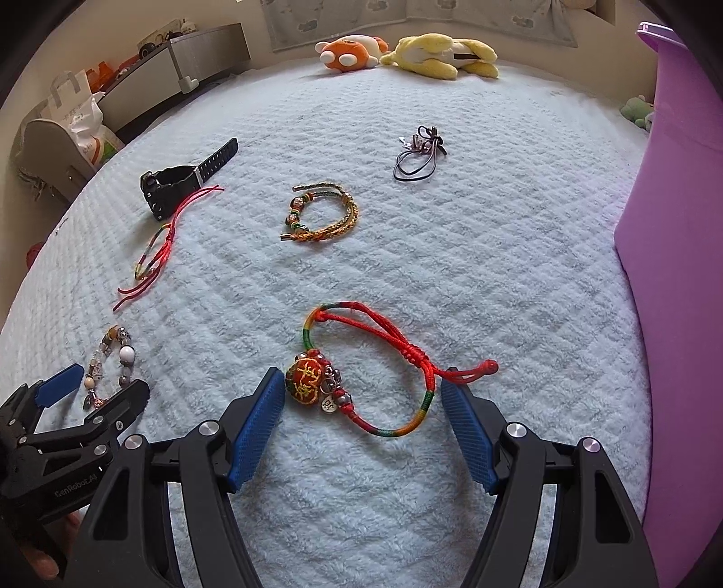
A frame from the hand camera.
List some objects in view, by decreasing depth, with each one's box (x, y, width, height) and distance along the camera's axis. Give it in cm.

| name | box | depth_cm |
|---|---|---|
| black wristwatch | [140, 138, 98, 83] | 19.4 |
| red string bracelet | [113, 185, 111, 127] | 16.9 |
| gold braided bracelet | [281, 182, 78, 60] | 16.5 |
| beaded bracelet | [285, 302, 213, 135] | 11.1 |

